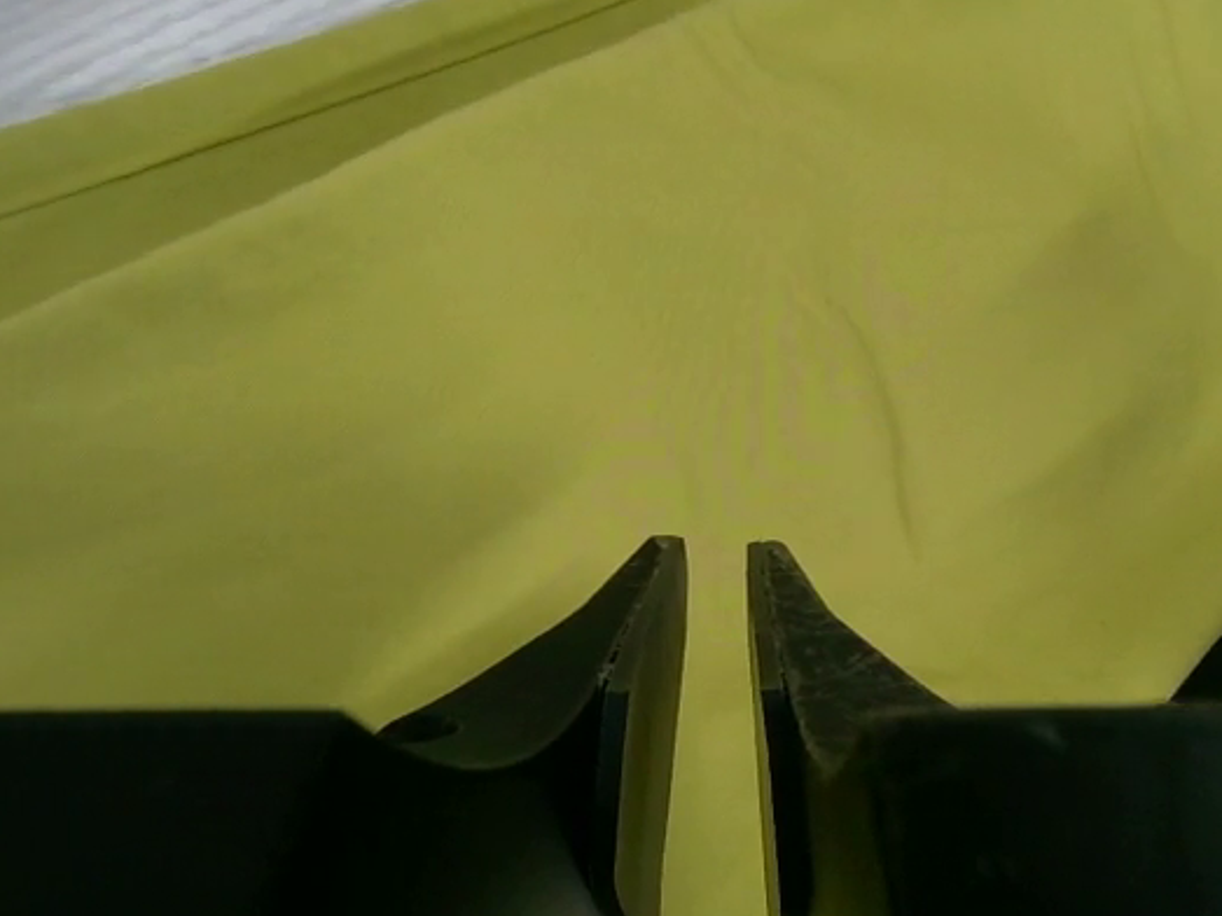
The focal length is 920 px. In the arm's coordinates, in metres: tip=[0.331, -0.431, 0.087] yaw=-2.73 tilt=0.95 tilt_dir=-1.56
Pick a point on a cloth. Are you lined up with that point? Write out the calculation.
Cloth: at (811, 232)
Going straight down, the gripper lands at: (610, 525)
Error right in the image ≈ 0.050 m
Error up in the image ≈ 0.065 m
Image right, in the arm's axes = (cos(yaw), sin(yaw)) = (cos(-2.73), sin(-2.73)) = (-0.916, -0.400)
Image up, in the arm's axes = (-sin(yaw), cos(yaw)) = (0.400, -0.916)
Move = error right × image right + error up × image up = 0.050 × (-0.916, -0.400) + 0.065 × (0.400, -0.916) = (-0.020, -0.080) m
Goal = tip + move = (0.331, -0.431) + (-0.020, -0.080) = (0.311, -0.511) m
Length of the move = √((-0.020)² + (-0.080)²) = 0.082 m
Lined up (within 0.02 m)? 0.082 ≥ 0.02, so no
